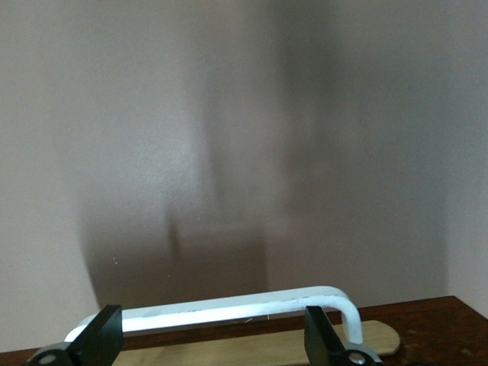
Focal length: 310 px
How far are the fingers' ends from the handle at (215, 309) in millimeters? 3 mm
